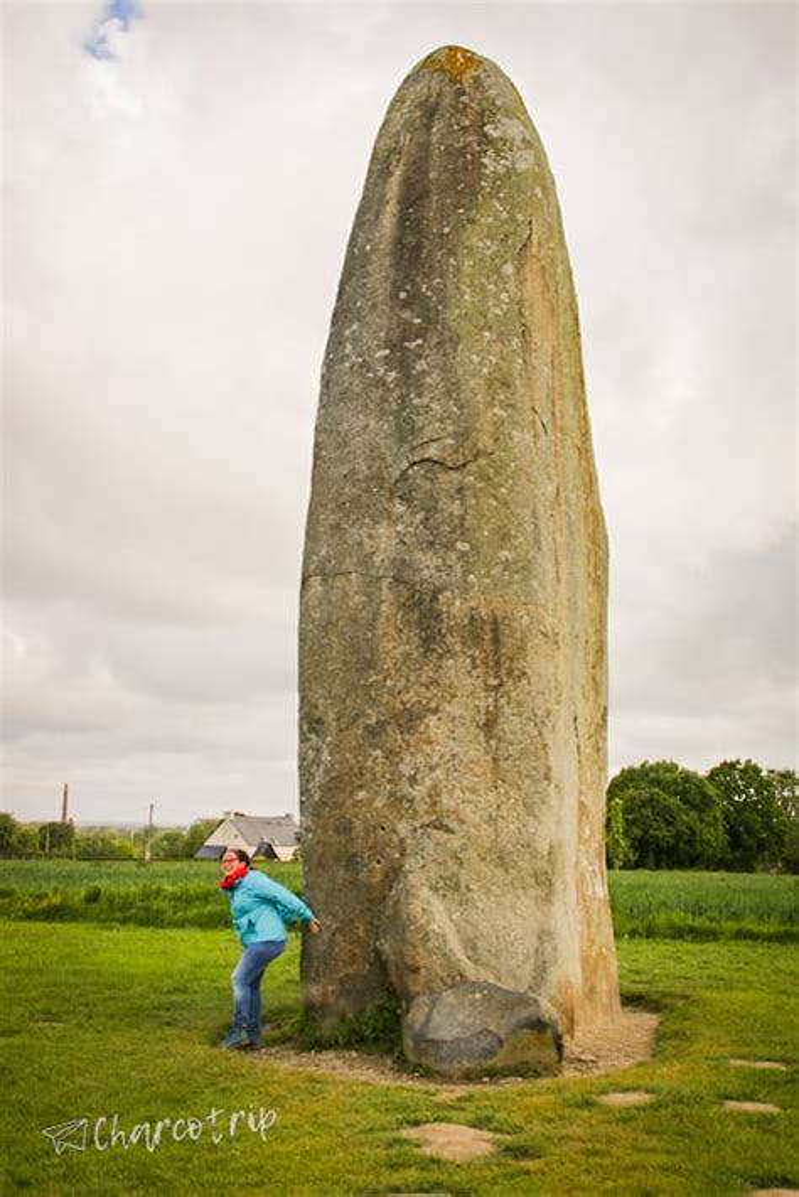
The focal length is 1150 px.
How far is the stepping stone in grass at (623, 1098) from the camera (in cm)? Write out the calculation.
Edges: (599, 1101), (653, 1098)
True span ~ 33.5 cm
Span in the image = sqrt((653 - 599)**2 + (1101 - 1098)**2) = 54 px
Depth = focal length * true span / span in the image = 1150 * 33.5 / 54 = 713.4 cm
